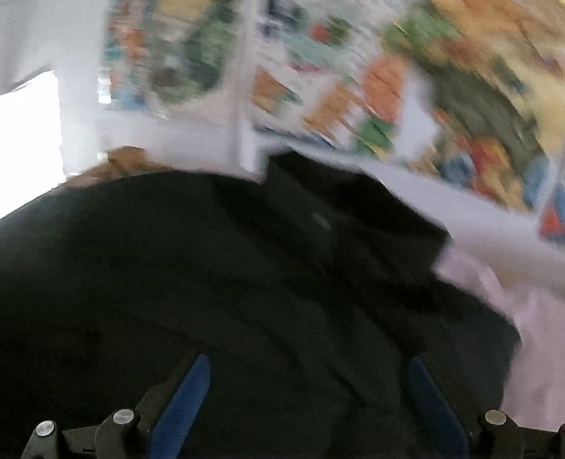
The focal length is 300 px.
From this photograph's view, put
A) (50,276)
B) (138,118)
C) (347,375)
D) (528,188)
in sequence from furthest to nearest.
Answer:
1. (138,118)
2. (528,188)
3. (50,276)
4. (347,375)

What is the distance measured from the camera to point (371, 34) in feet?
1.28

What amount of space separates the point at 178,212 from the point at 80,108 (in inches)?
34.13

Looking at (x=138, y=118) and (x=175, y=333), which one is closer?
(x=175, y=333)

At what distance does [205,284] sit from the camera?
28.8 centimetres

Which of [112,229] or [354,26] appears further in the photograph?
[354,26]

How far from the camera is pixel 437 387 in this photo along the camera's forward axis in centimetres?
7.4

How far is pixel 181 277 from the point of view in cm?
29.2

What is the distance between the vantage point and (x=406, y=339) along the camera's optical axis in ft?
0.79

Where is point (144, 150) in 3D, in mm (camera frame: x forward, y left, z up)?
(721, 360, 215)

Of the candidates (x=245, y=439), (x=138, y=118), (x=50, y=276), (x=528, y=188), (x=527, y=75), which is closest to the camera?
(x=245, y=439)

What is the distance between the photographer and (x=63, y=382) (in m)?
0.20

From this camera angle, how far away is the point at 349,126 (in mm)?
471

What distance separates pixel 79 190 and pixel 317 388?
0.39 meters

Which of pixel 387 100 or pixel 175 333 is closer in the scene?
pixel 175 333

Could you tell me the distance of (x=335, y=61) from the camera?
43.6 centimetres

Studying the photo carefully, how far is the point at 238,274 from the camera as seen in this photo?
1.042 feet

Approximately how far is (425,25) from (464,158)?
8.74 inches

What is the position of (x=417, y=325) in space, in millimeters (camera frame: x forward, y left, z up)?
(247, -123, -86)

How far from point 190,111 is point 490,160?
0.59 m

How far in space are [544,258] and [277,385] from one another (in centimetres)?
49.0

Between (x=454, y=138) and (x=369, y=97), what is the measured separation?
0.485ft

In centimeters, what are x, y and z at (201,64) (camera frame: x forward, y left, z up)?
(55.1, 17.1, 34.6)
